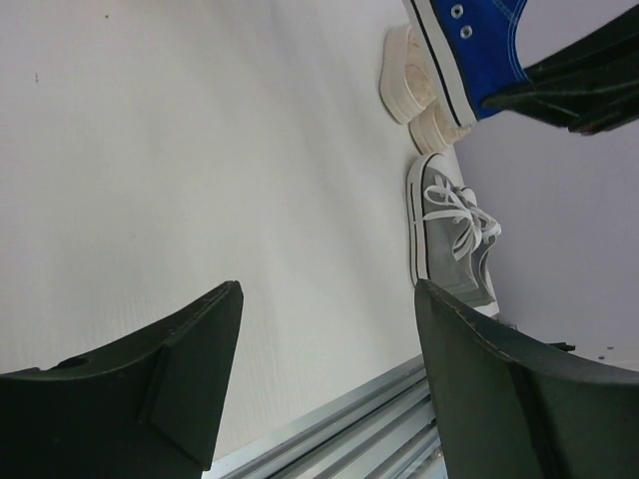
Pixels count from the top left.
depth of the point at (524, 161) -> About 797 millimetres.
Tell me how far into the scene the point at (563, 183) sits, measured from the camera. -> About 755 millimetres.
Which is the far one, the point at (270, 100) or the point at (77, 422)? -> The point at (270, 100).
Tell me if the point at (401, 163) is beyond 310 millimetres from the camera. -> Yep.
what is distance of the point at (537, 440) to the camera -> About 62 millimetres.
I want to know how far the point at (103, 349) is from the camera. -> About 82 millimetres.
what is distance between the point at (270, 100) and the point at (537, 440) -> About 410 millimetres.
